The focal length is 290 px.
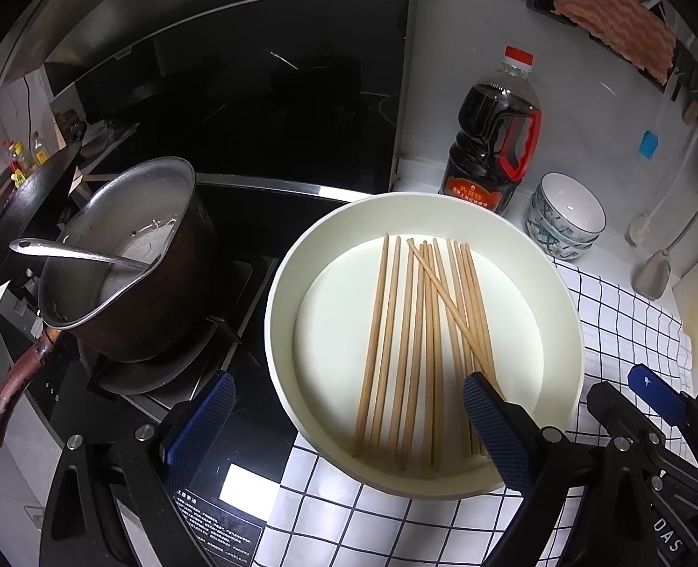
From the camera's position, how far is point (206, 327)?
236 mm

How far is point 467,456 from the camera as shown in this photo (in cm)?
19.7

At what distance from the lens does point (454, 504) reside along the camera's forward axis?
7.48 inches

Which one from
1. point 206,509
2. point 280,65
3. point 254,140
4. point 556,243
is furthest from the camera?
point 254,140

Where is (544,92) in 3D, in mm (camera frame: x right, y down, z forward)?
(261, -260, 252)

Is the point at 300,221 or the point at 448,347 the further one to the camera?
the point at 300,221

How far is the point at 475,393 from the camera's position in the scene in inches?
3.72

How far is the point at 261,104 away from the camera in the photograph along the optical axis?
1.036 feet

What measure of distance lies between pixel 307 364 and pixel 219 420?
6.43 inches

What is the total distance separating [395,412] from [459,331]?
0.101m

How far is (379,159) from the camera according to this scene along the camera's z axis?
1.143 ft

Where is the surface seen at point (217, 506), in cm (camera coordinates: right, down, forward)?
(-11.9, 20.0, 18.0)

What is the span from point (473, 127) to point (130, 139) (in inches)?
25.43

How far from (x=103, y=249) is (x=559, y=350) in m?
0.498

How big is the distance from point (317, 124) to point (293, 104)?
0.137 feet

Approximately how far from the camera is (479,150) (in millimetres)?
277

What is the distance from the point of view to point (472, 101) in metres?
0.244

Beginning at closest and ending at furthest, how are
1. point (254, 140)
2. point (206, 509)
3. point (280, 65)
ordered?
point (206, 509) < point (280, 65) < point (254, 140)

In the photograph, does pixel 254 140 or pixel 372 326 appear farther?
pixel 254 140

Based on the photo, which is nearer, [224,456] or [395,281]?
[224,456]

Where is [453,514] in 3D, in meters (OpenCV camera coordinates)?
(0.095, 0.208, 0.183)

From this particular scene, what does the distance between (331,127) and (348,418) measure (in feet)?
1.074

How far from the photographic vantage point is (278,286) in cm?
22.6
